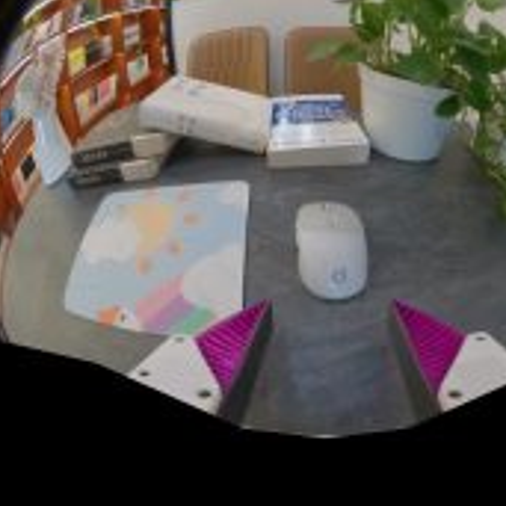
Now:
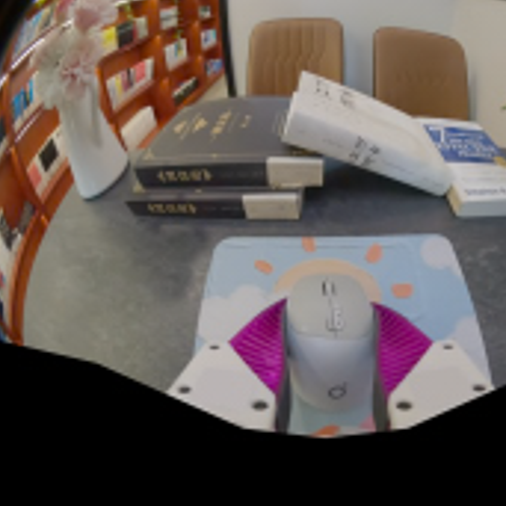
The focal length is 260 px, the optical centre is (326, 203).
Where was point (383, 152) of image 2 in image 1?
[198, 121]
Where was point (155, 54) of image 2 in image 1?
[118, 71]
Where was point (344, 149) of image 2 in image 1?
[173, 123]
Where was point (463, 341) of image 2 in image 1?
[222, 261]
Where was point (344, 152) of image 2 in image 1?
[173, 126]
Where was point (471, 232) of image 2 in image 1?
[279, 178]
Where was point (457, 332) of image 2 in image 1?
[220, 253]
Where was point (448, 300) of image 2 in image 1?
[225, 227]
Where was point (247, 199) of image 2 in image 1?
[121, 167]
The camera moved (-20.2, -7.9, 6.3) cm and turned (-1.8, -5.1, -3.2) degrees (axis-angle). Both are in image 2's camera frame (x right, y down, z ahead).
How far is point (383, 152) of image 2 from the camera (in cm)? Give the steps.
In image 1: (198, 121)
Lens distortion: too large to triangulate
Depth by eye ≈ 26.5 cm
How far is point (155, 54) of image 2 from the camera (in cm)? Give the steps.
In image 1: (118, 71)
Lens distortion: too large to triangulate
Depth by eye ≈ 156.1 cm
